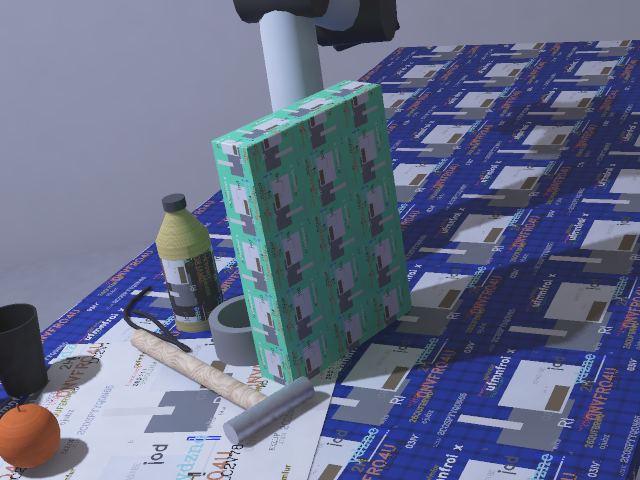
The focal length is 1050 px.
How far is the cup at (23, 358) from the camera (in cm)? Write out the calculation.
Physical span ≈ 11.4 cm
Edges: (23, 395), (24, 303)
Apparent span = √((24 - 23)² + (395 - 303)²) = 92 px
Depth = focal length × physical span / apparent span = 1050 × 11.4 / 92 = 130.1 cm
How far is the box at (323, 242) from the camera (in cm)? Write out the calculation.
Physical span ≈ 30.8 cm
Edges: (294, 103), (347, 353)
Apparent span = √((347 - 294)² + (353 - 103)²) = 256 px
Depth = focal length × physical span / apparent span = 1050 × 30.8 / 256 = 126.3 cm
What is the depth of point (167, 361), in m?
1.28
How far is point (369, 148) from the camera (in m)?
1.22
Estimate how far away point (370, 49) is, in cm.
378.6
